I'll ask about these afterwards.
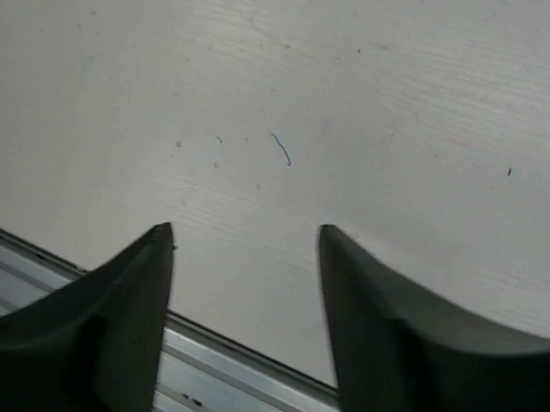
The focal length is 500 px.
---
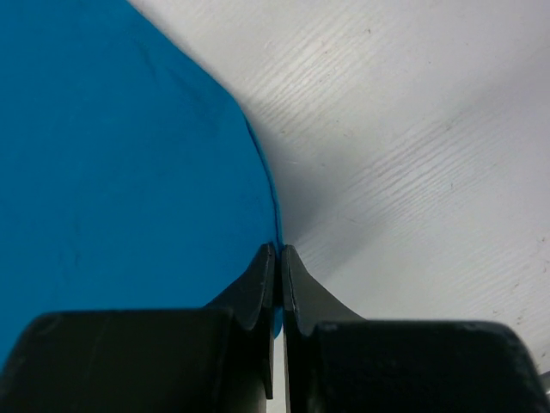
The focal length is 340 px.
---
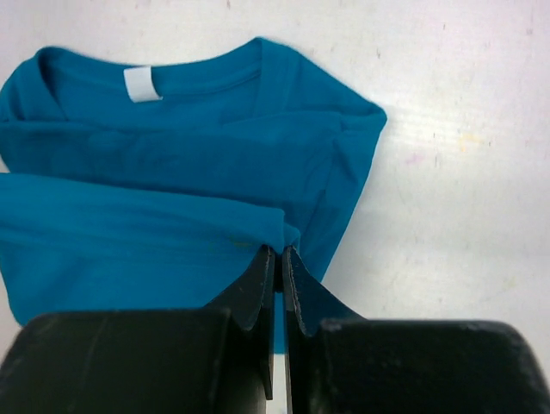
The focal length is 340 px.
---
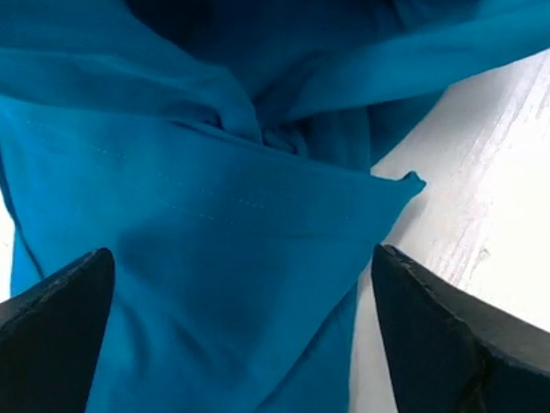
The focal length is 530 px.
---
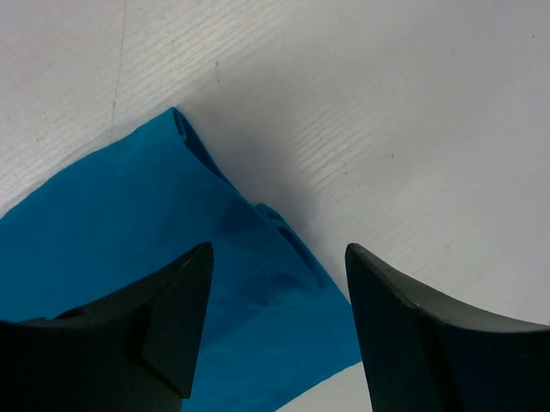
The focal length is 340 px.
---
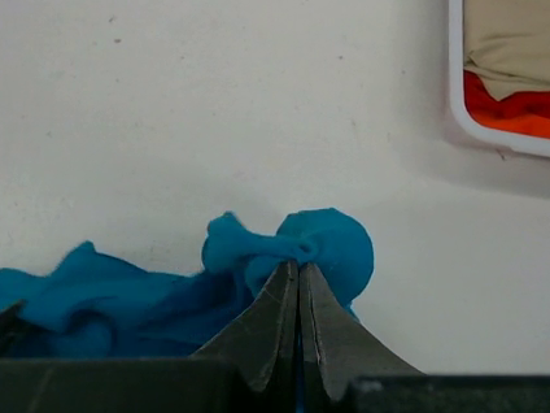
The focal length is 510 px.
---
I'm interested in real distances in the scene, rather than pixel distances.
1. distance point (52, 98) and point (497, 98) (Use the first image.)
That's roughly 12.3 inches.
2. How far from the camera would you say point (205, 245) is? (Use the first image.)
Its depth is about 13.5 inches.
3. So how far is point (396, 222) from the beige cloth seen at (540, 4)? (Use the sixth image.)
Around 11.4 inches, point to point.
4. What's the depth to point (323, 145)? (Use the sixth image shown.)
Its depth is about 21.9 inches.
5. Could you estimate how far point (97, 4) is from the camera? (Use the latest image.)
Looks like 22.5 inches.
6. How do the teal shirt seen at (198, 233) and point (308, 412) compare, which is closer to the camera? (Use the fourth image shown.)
The teal shirt seen at (198, 233) is nearer.
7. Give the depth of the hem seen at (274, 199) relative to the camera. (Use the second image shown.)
Estimated at 8.7 inches.
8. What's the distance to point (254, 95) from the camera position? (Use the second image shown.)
The depth is 8.1 inches.
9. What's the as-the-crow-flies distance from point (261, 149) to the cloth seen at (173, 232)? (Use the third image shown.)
Estimated: 3.1 inches.
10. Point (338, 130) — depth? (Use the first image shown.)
12.2 inches or so.
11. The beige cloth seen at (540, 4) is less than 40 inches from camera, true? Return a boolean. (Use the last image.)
True
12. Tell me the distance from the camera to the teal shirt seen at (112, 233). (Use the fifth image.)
The camera is 6.3 inches from the teal shirt seen at (112, 233).
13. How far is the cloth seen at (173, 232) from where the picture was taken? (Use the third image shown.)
Approximately 8.4 inches.
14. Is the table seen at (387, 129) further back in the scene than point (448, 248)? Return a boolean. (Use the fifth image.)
False
